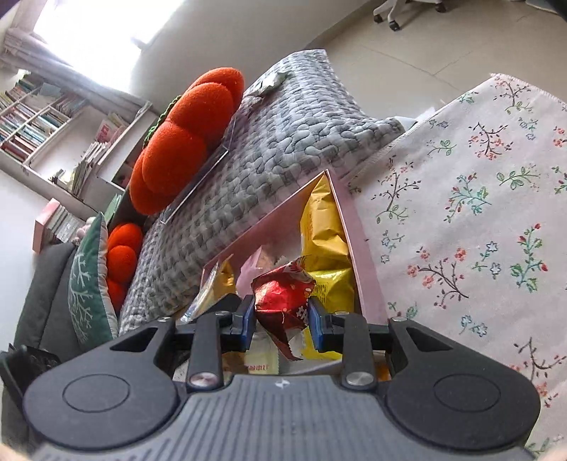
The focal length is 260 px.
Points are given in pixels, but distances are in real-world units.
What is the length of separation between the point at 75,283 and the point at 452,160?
2.875ft

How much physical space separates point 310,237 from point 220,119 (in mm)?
317

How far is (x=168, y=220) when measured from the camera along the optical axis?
0.542 metres

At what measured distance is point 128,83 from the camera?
1.598 m

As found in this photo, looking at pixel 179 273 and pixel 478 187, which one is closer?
pixel 478 187

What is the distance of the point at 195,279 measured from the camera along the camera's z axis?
453 mm

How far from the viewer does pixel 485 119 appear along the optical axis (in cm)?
19.4

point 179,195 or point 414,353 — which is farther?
point 179,195

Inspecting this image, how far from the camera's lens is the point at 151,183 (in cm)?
44.0

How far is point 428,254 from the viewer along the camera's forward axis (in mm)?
200

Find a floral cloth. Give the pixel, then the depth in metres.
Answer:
(478, 213), 0.175 metres

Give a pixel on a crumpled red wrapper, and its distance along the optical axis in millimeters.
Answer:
(284, 296), 131 millimeters

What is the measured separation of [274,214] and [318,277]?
128 mm

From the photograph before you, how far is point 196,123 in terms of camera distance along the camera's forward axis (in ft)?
1.330

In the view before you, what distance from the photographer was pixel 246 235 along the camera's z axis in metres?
0.348

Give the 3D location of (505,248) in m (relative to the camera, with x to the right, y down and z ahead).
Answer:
(0.172, 0.005, 0.148)

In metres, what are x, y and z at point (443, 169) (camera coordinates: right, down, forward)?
(0.161, -0.072, 0.219)

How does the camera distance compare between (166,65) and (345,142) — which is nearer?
(345,142)
